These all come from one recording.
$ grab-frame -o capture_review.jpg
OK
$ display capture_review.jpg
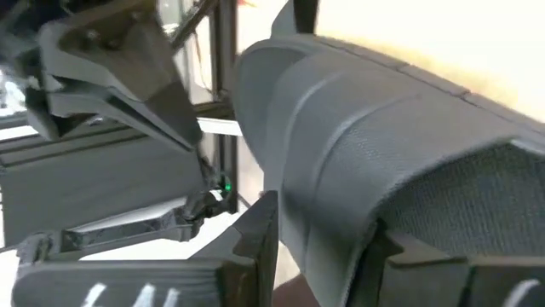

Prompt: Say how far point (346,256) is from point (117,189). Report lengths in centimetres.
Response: About 311.0 cm

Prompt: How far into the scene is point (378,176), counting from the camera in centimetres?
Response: About 7.2 cm

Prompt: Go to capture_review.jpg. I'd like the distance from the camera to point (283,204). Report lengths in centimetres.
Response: About 10.8 cm

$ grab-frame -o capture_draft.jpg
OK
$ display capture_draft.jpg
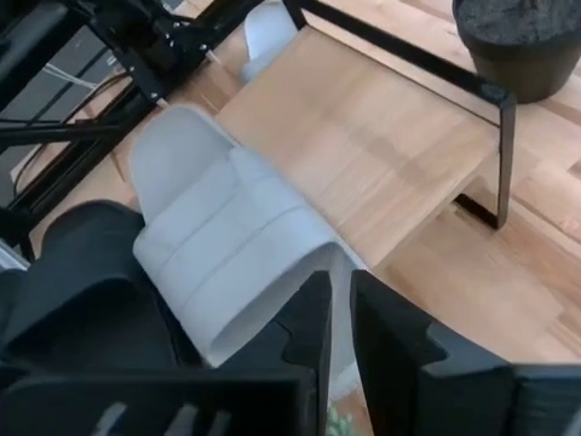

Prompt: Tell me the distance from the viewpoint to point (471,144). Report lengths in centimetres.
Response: About 22.2 cm

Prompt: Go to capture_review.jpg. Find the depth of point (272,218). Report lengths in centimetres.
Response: About 8.0 cm

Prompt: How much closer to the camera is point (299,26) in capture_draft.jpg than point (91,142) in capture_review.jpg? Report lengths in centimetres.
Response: 7.9 cm

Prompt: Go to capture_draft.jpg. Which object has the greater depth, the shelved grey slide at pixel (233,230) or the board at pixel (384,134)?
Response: The board

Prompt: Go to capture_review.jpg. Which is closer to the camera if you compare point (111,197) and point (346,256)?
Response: Point (346,256)

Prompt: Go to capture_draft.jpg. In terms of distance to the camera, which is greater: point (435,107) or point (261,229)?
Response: Point (435,107)

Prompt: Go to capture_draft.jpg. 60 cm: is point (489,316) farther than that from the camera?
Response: No

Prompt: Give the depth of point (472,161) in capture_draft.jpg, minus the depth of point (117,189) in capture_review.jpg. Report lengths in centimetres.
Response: -250.1 cm

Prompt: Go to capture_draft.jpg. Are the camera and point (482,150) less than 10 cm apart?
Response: No

